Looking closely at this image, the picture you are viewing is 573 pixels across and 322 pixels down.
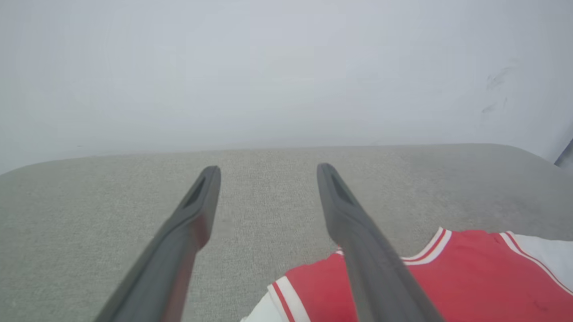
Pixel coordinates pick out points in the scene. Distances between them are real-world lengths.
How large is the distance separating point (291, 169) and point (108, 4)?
17.91 inches

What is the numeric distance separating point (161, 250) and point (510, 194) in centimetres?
51.4

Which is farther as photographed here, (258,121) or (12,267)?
(258,121)

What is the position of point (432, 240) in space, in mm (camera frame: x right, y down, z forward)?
(175, 95, 299)

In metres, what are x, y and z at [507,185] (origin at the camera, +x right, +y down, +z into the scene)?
(0.376, 0.042, 0.417)

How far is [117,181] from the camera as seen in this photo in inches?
14.14

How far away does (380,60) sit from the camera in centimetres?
58.8

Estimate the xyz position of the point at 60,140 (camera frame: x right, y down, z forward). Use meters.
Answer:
(-0.529, -0.047, 0.546)

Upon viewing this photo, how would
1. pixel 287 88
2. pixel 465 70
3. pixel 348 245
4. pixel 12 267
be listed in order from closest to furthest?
1. pixel 348 245
2. pixel 12 267
3. pixel 287 88
4. pixel 465 70

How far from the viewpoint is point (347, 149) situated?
49.4 cm

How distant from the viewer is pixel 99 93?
1.662 ft

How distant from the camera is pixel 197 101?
21.91 inches

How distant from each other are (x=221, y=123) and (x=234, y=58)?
0.156m

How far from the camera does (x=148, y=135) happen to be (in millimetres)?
578

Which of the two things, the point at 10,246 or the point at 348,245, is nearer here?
the point at 348,245

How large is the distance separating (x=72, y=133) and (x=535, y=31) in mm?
1200

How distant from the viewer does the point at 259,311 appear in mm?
198

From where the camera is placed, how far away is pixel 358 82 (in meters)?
0.606

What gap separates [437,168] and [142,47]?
1.999ft

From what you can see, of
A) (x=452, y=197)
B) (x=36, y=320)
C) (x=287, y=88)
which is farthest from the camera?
(x=287, y=88)

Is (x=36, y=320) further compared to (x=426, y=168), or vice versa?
(x=426, y=168)

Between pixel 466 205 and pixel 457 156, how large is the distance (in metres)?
0.177

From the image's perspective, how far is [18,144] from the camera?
529 mm
